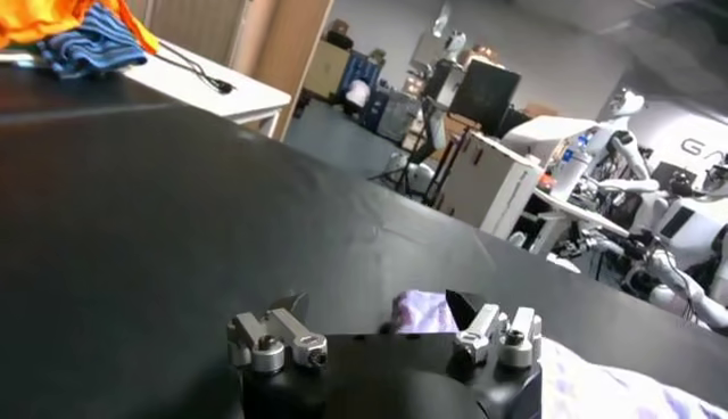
which is deeper point (151,341) or point (171,16)
Answer: That's point (171,16).
distance from camera to point (266,292)? In feet, please. A rough figure will do.
Answer: Close to 1 foot.
How far from the camera would you say point (630,137) is? In feet, please. A rough figure will do.
Answer: Around 8 feet.
depth of point (228,63)
In feet, please. A rough figure will do.
Answer: The camera is 6 feet from point (228,63).
How far are point (637,150) and point (171,16) from each other? In feet, please. A rough figure will do.
Answer: roughly 9 feet
How far is point (637,150) from where the picture was taken? In feet, please. A rough figure will do.
Answer: 8 feet or so.
